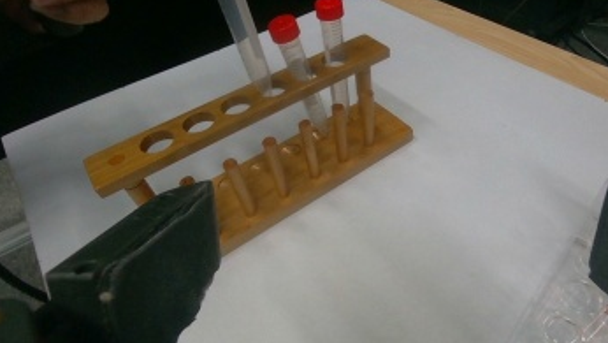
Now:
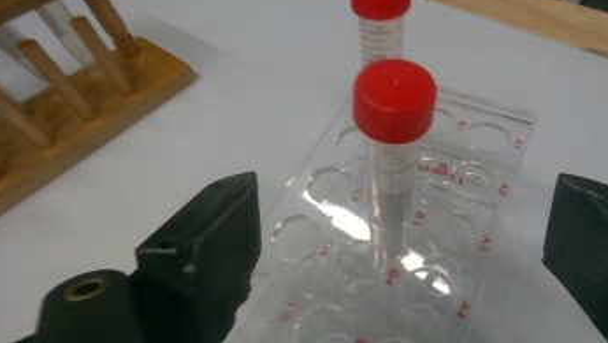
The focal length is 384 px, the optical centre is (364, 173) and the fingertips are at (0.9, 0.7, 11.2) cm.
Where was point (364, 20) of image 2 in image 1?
out of view
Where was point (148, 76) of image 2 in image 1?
[382, 132]
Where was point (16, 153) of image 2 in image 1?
[294, 178]
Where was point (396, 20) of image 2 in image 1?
out of view
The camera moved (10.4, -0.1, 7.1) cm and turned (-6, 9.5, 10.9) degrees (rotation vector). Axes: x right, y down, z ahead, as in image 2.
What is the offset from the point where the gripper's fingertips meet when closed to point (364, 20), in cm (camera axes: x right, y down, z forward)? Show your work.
Same point in image 1: out of view, so can't triangulate
Depth by eye ≈ 13.2 cm
Right of the camera = (x − centre x) × depth ÷ focal length = (364 − 364) × 13.2 ÷ 384 = 0.0 cm
Down from the camera = (y − centre y) × depth ÷ focal length = (20 − 173) × 13.2 ÷ 384 = -5.3 cm
From the fingertips = (right, down, depth) − fingertips = (0.0, -5.3, 13.2) − (0.9, 0.7, 11.2) = (-0.9, -6.0, 2.0) cm
If I closed now, would that point be between the fingertips? no
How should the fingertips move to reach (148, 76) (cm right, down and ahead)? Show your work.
Same point in image 1: (382, 132)
Lens distortion: small
Corrected for the turn = (382, 132) rotated by (6, -9.5, -10.9) degrees = (306, 94)
Shift in x = 306 − 148 = 158 px
Pixels from centre = 306 − 364 = -58 px
Depth = (focal length × move right − pixels from centre × move ahead) ÷ shift = (384 × 10.4 − (-58) × 7.1) ÷ 158 = (3993.6 − (-411.8)) ÷ 158 = 4405.4 ÷ 158 = 27.9 cm
Right of the camera ≈ -15.9 cm
Down from the camera ≈ -7.1 cm
From the fingertips = (right, down, depth) − fingertips = (-15.9, -7.1, 27.9) − (0.9, 0.7, 11.2) = (-16.8, -7.8, 16.7) cm
If I closed now, would that point be between the fingertips? no
